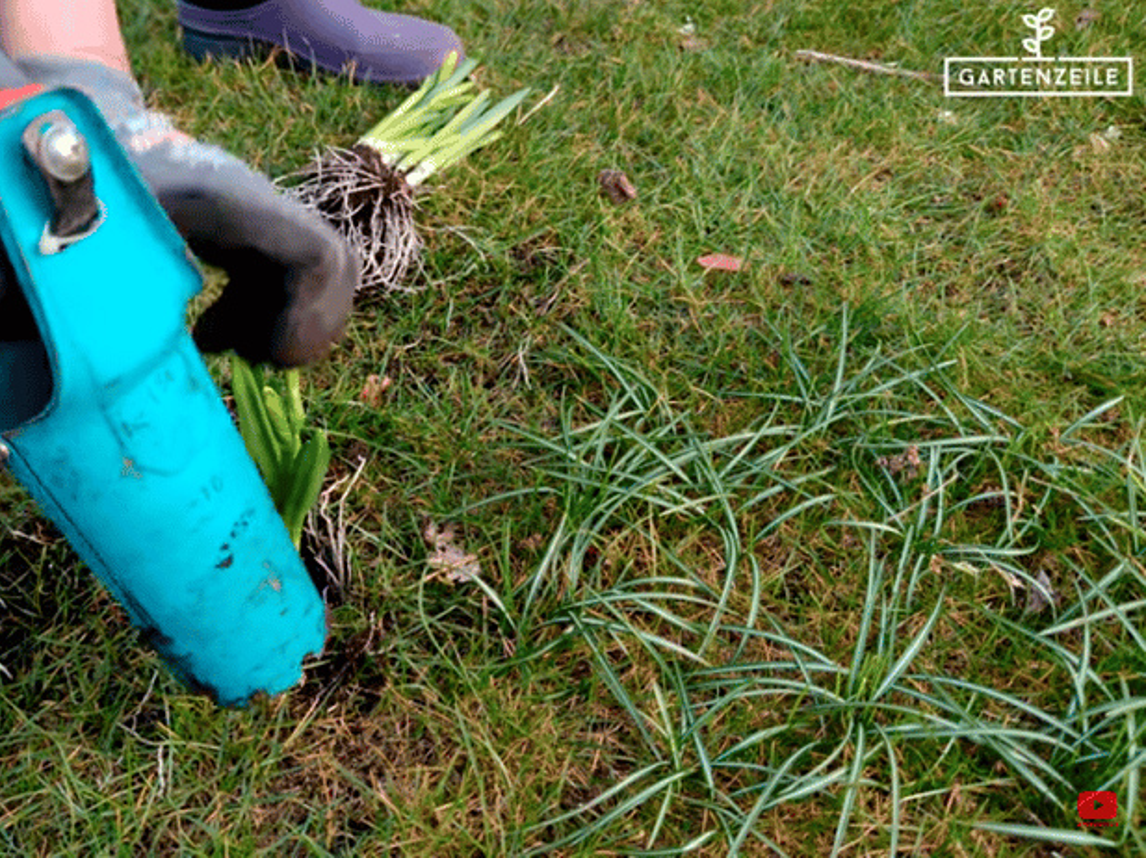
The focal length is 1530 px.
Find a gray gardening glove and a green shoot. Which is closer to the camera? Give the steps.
Gray gardening glove: pixel (227, 227), depth ~ 49.8 cm
Green shoot: pixel (281, 441), depth ~ 63.2 cm
Compare the depths: 49.8 < 63.2
Answer: gray gardening glove
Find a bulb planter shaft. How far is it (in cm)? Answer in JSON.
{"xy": [130, 413], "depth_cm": 49.0}
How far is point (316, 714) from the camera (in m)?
0.638
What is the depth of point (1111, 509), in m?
0.669
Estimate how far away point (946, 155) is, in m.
0.924
